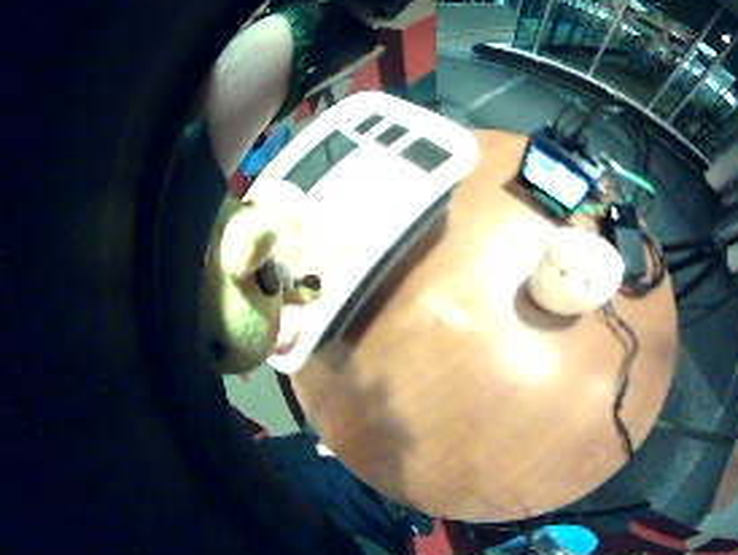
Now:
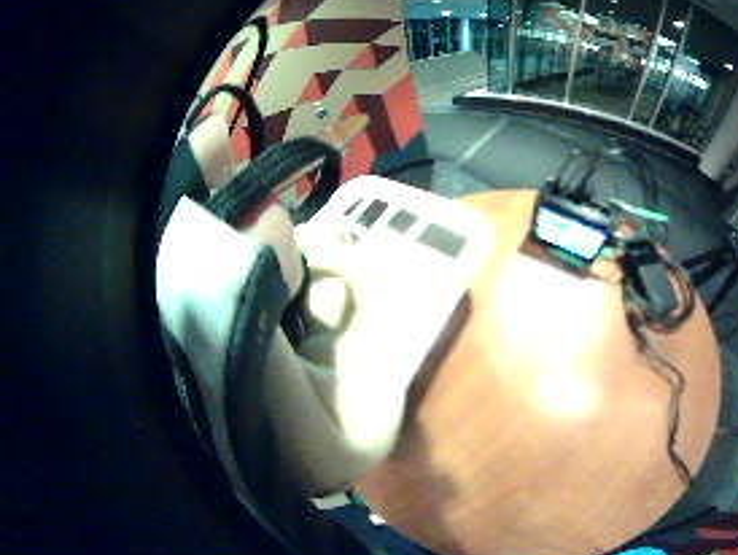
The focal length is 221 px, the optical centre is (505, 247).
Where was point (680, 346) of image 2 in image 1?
[640, 313]
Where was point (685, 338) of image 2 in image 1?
[647, 307]
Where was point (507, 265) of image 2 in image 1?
[487, 197]
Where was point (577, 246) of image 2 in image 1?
[560, 192]
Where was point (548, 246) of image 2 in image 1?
[531, 187]
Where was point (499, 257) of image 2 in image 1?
[481, 188]
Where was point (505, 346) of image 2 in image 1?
[470, 270]
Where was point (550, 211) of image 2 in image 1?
[540, 151]
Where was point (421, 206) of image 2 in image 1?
[414, 121]
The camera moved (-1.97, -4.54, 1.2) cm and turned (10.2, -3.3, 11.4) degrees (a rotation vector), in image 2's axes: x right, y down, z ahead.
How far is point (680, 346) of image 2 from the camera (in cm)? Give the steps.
Match in image 1: (640, 313)
Lens distortion: too large to triangulate
Estimated depth ≈ 28.2 cm
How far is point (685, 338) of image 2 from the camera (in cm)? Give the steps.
Match in image 1: (647, 307)
Lens distortion: too large to triangulate
Estimated depth ≈ 28.9 cm
